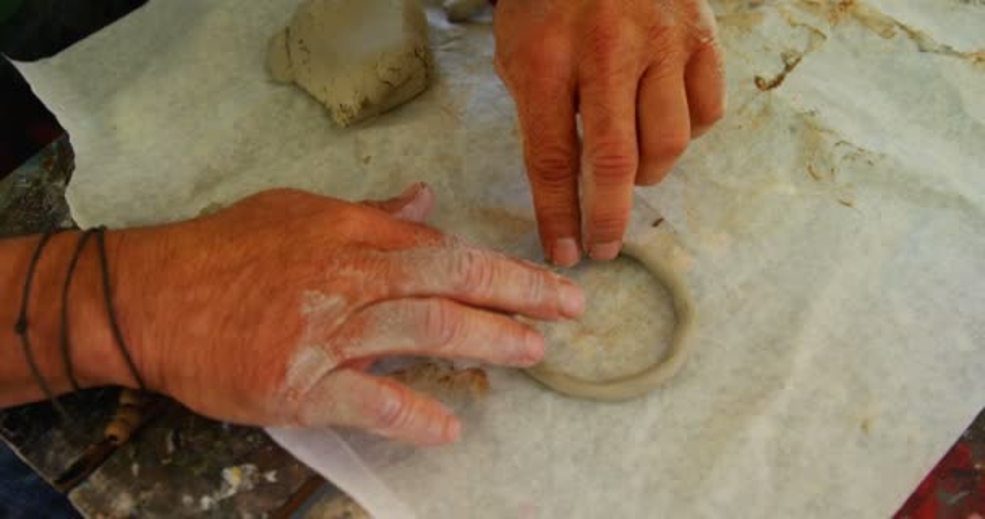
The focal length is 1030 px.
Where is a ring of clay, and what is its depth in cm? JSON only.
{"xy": [648, 373], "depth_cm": 37.5}
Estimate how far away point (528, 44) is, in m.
0.39
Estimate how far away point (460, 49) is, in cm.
49.2
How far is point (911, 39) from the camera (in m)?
0.48
